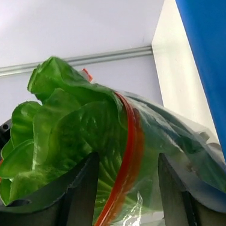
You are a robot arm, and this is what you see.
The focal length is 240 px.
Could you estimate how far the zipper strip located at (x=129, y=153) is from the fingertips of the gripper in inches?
0.3 inches
